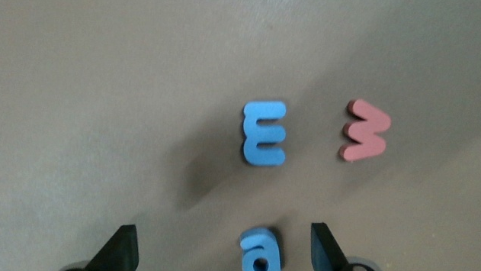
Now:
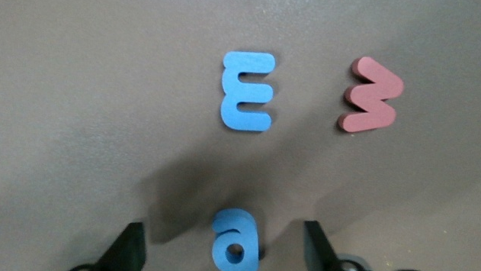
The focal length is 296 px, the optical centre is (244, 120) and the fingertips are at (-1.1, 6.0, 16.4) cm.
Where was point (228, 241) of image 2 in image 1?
[254, 256]
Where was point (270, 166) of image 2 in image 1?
[285, 190]
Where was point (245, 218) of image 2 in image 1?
[267, 236]
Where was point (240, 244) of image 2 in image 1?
[265, 258]
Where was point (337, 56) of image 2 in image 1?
[335, 98]
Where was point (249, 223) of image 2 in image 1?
[271, 239]
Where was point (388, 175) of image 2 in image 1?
[383, 193]
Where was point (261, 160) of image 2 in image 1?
[277, 187]
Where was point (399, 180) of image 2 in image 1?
[392, 196]
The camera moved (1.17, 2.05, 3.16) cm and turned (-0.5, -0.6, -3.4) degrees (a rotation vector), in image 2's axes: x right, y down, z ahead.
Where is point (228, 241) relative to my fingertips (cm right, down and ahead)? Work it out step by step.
In image 1: (254, 256)
Lens distortion: small
Without the rotation = (254, 256) rotated by (0.5, 0.6, 3.4) degrees = (249, 253)
Parallax in x = 249 - 228 = 21 px
Pixels from centre = 249 - 244 = 5 px
Depth = (focal length * move right - pixels from centre * move ahead) / parallax = (296 * 1.17 - 5 * 3.16) / 21 = (346.32 - 15.8) / 21 = 330.52 / 21 = 15.7 cm
Right of the camera = (x - centre x) * depth / focal length = (228 - 244) * 15.7 / 296 = -0.8 cm
Down from the camera = (y - centre y) * depth / focal length = (241 - 120) * 15.7 / 296 = 6.4 cm
From the fingertips = (right, down, depth) - fingertips = (-0.8, 6.4, 15.7) - (-1.1, 6.0, 16.4) = (0.3, 0.4, -0.7) cm
Between the fingers? yes
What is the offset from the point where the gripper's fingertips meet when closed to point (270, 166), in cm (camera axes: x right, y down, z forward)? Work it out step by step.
In image 1: (285, 190)
Lens distortion: small
Without the rotation = (285, 190) rotated by (0.5, 0.6, 3.4) degrees = (284, 190)
Parallax in y = 190 - 166 = 24 px
Pixels from centre = 190 - 120 = 70 px
Depth = (focal length * move down - pixels from centre * move ahead) / parallax = (296 * 2.05 - 70 * 3.16) / 24 = (606.8 - 221.2) / 24 = 385.6 / 24 = 16.1 cm
Right of the camera = (x - centre x) * depth / focal length = (270 - 244) * 16.1 / 296 = 1.4 cm
Down from the camera = (y - centre y) * depth / focal length = (166 - 120) * 16.1 / 296 = 2.5 cm
From the fingertips = (right, down, depth) - fingertips = (1.4, 2.5, 16.1) - (-1.1, 6.0, 16.4) = (2.5, -3.5, -0.3) cm
Between the fingers? no
